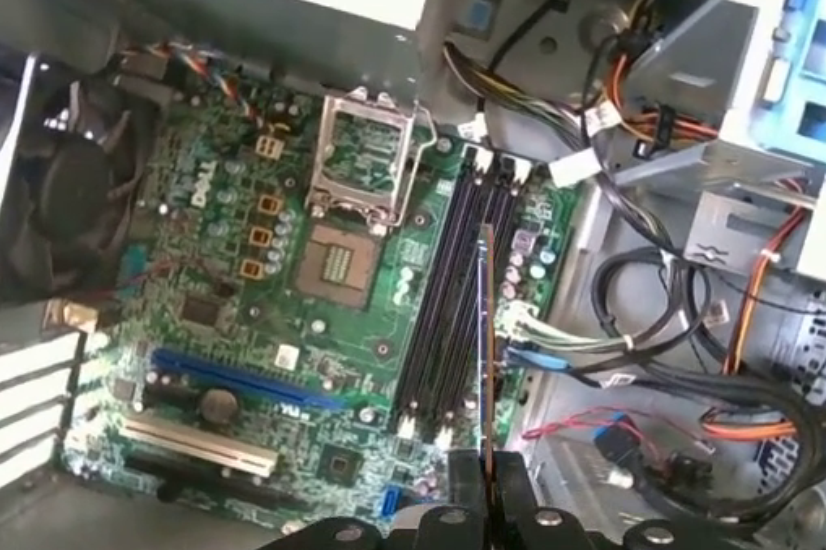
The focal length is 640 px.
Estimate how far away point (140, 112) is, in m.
0.29
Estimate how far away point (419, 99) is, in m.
0.32
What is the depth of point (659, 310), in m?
0.37
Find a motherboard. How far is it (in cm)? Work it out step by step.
Position in the image: (276, 378)
Edge pixels: (255, 522), (387, 109)
Size in the image = √((387 − 255)² + (522 − 109)²) = 434 px
Real size ≈ 24.5 cm
Depth = focal length × real size ÷ size in the image = 640 × 24.5 ÷ 434 = 36.1 cm
